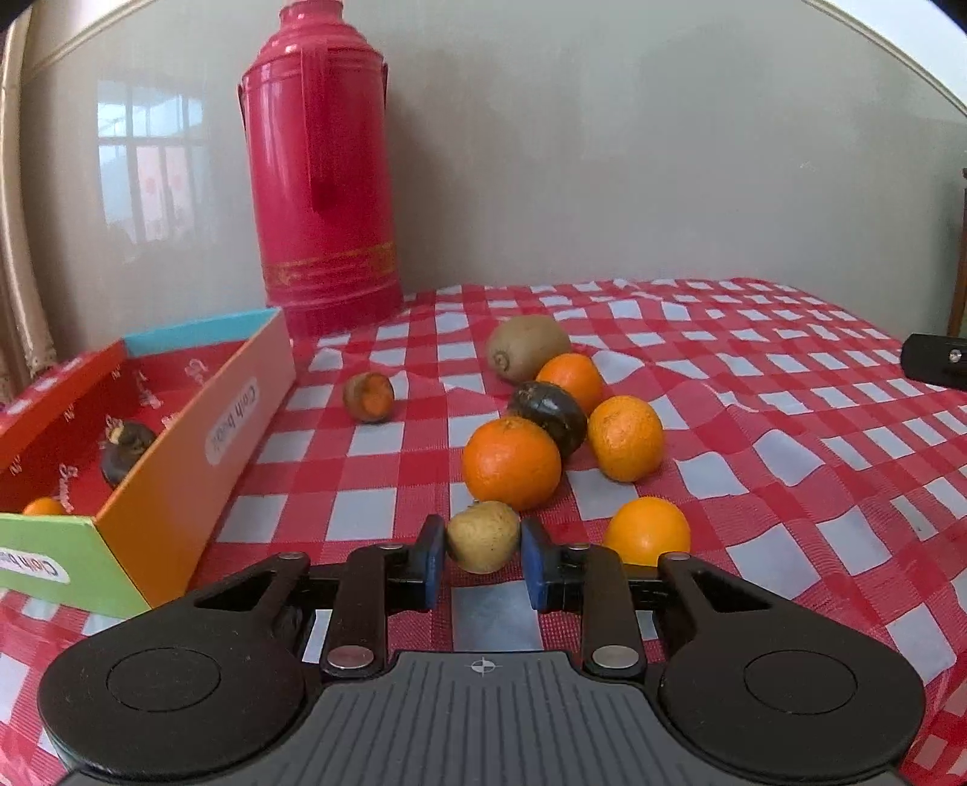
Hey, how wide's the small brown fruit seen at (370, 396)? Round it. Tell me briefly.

Approximately 0.03 m.

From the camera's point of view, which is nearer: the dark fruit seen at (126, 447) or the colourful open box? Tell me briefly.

The colourful open box.

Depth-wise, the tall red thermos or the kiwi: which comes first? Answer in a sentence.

I'd say the kiwi.

